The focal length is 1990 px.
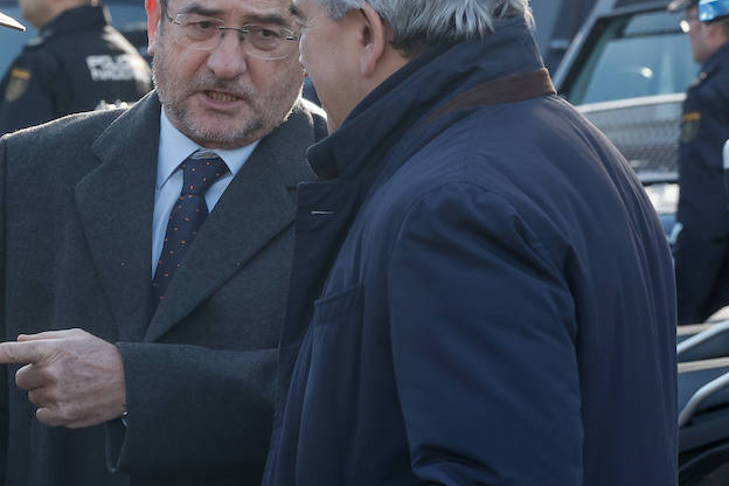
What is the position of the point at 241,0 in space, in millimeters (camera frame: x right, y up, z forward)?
(-192, 378, 3116)

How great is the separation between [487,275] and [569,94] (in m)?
6.20

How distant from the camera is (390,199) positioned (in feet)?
7.77

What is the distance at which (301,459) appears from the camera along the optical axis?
2.40 metres

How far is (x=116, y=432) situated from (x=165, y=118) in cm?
58

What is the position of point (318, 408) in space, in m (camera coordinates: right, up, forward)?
(-0.06, -0.20, 2.39)

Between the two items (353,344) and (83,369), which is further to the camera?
(83,369)

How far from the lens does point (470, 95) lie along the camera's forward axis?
2.43m

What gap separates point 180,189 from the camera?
3.20m

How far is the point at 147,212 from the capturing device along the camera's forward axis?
3.15 m

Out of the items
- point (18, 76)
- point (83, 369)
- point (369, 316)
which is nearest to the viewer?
point (369, 316)

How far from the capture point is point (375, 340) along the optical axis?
2348 mm

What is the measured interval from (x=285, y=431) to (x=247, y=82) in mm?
813

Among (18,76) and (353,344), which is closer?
(353,344)

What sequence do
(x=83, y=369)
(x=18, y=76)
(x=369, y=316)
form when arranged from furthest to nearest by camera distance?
(x=18, y=76), (x=83, y=369), (x=369, y=316)

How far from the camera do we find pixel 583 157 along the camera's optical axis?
7.94 ft

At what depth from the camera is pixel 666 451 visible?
2.42 m

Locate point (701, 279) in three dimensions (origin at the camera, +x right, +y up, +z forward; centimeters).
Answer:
(114, -13, 679)

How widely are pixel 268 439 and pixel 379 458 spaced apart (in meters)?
0.64

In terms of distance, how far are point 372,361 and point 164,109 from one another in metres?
1.00

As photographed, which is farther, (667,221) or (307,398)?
(667,221)

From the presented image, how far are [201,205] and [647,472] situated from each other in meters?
1.06

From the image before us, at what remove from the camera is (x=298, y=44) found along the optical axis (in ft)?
10.2
